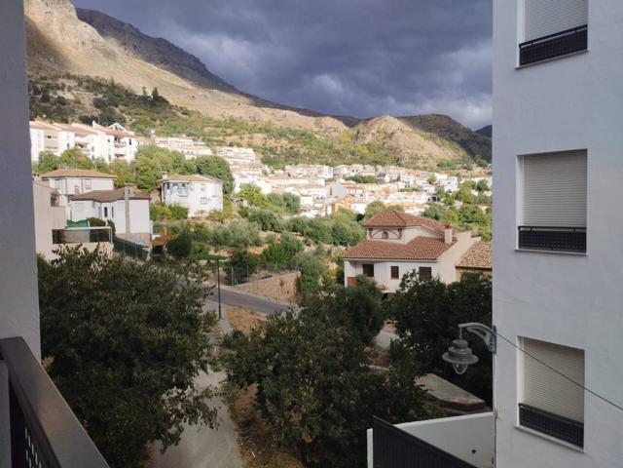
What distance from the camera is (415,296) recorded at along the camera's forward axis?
13109 millimetres

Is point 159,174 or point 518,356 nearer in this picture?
point 518,356

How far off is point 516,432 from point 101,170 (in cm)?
4192

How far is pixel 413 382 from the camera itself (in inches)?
298

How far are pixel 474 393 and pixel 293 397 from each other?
231 inches

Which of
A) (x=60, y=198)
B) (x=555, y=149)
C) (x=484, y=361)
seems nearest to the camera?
(x=555, y=149)

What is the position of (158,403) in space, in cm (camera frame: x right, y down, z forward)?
(-209, 230, 686)

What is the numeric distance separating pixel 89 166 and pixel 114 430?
4060 cm

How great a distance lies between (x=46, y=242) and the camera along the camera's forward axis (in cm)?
1730

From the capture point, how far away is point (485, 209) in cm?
5588

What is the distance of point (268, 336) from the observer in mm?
8242

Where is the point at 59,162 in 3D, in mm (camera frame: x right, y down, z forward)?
(-20803, -5915, 41594)

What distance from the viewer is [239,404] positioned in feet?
35.3

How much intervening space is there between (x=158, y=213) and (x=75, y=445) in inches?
1488

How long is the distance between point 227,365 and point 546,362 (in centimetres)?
530

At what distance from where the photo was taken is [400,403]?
24.5 feet

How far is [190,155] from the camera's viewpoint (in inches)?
2388

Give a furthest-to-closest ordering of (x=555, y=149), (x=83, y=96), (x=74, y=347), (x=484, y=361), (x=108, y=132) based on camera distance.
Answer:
1. (x=83, y=96)
2. (x=108, y=132)
3. (x=484, y=361)
4. (x=74, y=347)
5. (x=555, y=149)

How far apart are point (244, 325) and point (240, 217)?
24903 millimetres

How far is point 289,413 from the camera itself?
7.20m

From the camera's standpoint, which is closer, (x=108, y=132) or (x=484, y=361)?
(x=484, y=361)

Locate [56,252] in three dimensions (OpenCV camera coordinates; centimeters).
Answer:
(-426, 30, 843)

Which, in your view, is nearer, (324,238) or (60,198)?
(60,198)
